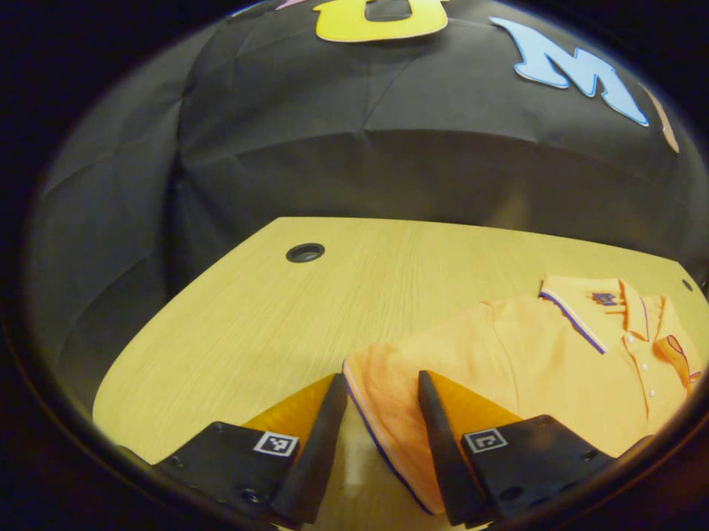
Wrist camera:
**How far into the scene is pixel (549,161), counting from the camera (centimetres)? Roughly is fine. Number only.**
25

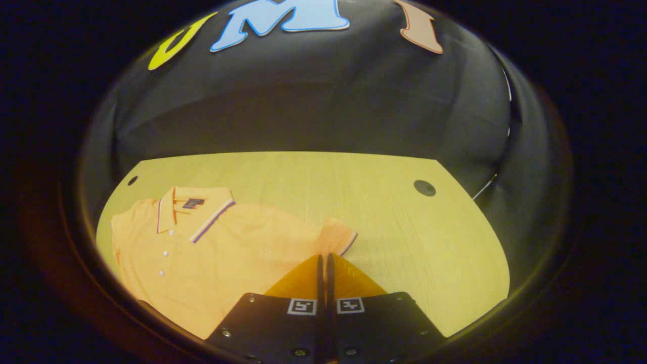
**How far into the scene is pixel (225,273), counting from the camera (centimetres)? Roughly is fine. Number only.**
14

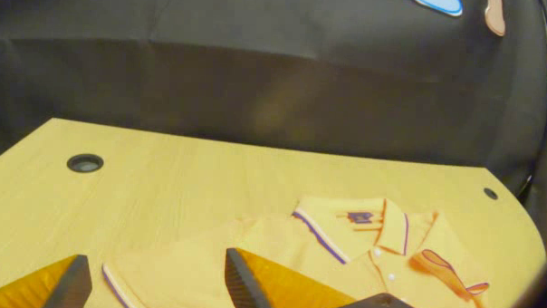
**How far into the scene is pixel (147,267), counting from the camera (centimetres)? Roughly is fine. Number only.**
23

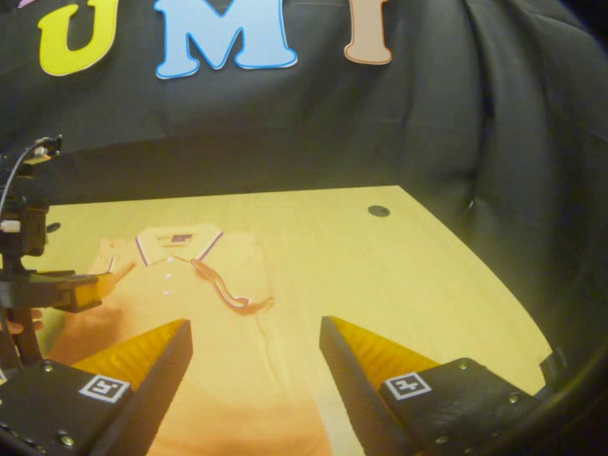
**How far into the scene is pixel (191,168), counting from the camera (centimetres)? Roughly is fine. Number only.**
61

